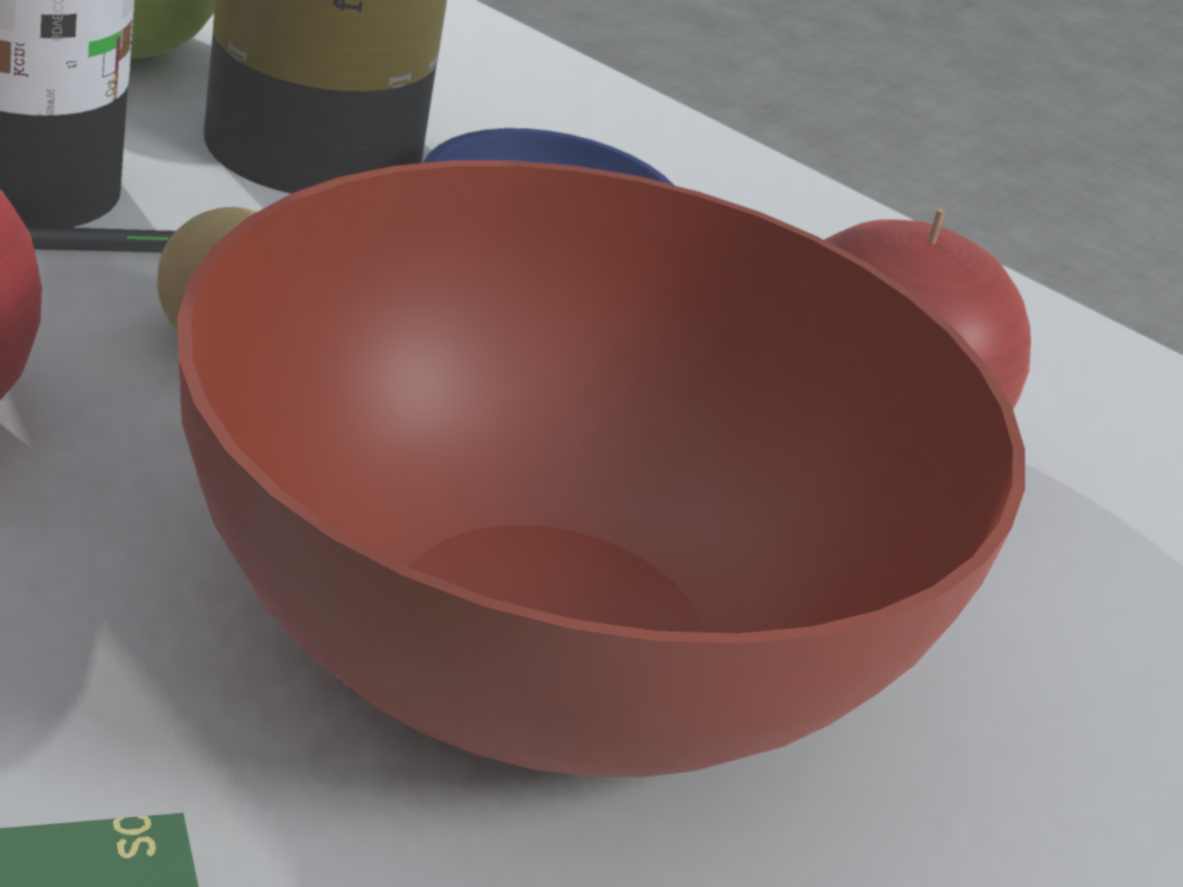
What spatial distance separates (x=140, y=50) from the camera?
2.434 feet

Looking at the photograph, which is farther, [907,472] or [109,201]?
[109,201]

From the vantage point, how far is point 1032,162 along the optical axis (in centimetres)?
244.8

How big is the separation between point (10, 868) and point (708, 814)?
6.42 inches

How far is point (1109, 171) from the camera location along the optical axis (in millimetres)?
2465

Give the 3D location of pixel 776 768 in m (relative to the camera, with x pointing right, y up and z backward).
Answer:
(0.045, -0.079, -0.511)

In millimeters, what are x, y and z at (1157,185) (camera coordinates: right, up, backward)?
(661, 301, -2458)

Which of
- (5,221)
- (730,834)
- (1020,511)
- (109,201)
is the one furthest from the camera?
(109,201)

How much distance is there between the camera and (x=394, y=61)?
685 millimetres

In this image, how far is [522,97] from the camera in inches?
31.41

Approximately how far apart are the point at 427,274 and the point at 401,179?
29 millimetres

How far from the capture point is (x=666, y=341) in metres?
0.58

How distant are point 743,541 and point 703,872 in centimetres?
11.3

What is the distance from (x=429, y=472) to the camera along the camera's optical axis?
567mm

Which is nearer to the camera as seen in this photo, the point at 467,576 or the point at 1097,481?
the point at 467,576

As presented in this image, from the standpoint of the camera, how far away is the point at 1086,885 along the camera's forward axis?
0.50 metres

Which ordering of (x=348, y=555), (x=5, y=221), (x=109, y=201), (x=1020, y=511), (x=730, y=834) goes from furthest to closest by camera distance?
(x=109, y=201)
(x=1020, y=511)
(x=5, y=221)
(x=730, y=834)
(x=348, y=555)

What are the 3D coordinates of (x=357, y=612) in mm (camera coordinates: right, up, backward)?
(-47, -34, -426)

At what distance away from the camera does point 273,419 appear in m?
0.53

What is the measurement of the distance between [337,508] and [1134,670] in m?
0.22

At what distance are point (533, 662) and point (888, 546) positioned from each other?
0.15m

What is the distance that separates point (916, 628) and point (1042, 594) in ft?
0.52

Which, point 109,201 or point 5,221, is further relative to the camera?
point 109,201
